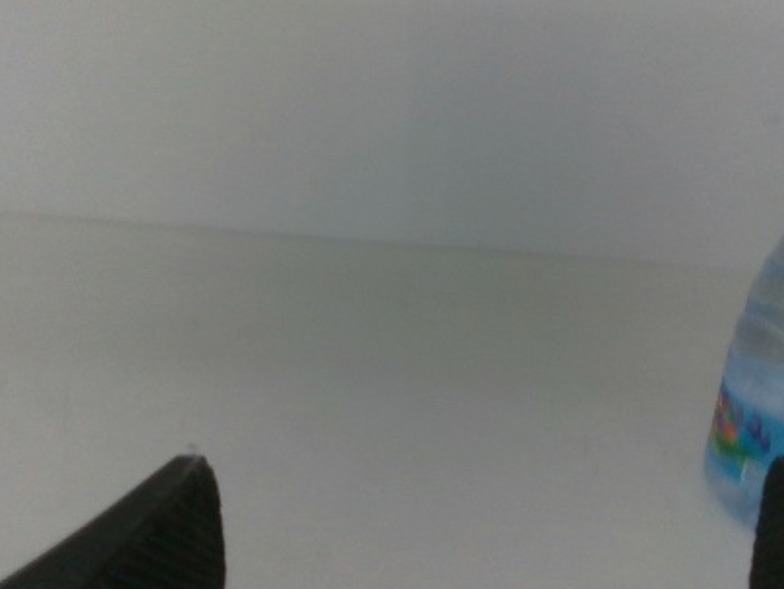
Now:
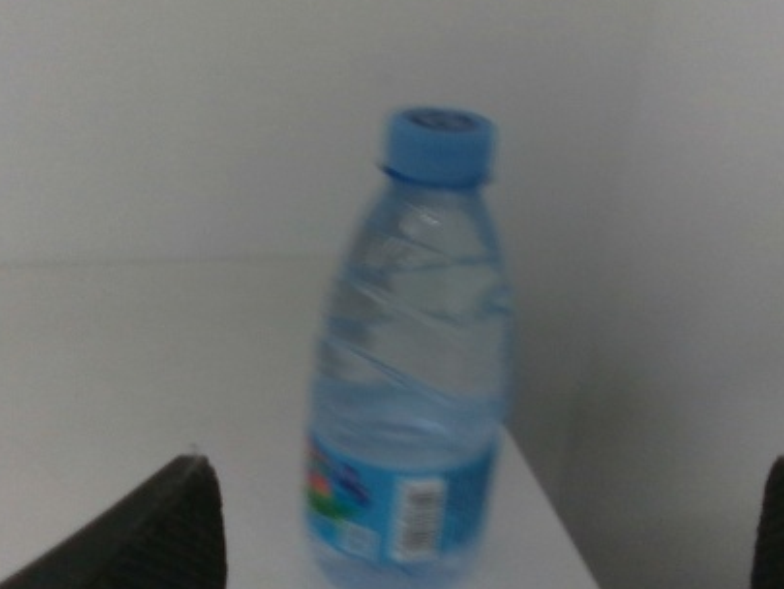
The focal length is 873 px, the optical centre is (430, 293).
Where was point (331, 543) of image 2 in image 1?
[731, 480]
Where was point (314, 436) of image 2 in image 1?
[729, 393]
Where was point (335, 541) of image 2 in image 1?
[735, 478]
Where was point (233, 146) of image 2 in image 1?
[637, 172]
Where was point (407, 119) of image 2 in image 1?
out of view
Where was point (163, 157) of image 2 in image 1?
[580, 179]
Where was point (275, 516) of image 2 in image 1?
[676, 460]
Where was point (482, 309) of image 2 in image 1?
out of view
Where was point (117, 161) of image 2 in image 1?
[545, 181]
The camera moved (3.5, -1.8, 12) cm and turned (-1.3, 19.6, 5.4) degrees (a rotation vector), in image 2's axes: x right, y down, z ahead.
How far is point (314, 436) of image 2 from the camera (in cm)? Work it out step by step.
In image 1: (729, 393)
Lens distortion: small
Without the rotation = (729, 393) rotated by (1.3, -19.6, -5.4) degrees = (426, 355)
Disparity in x = 426 − 314 = 112 px
Pixels from centre = 426 − 430 = -4 px
Depth = (focal length × move right − pixels from centre × move ahead) ÷ disparity = (873 × 3.5 − (-4) × 12) ÷ 112 = (3055.5 − (-48)) ÷ 112 = 3103.5 ÷ 112 = 27.7 cm
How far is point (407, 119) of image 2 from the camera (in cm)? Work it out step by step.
In image 1: out of view, so can't triangulate
Depth ≈ 25.1 cm
